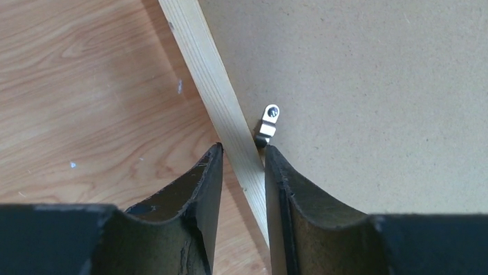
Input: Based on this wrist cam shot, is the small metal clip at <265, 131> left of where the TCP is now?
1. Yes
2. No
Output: 2.
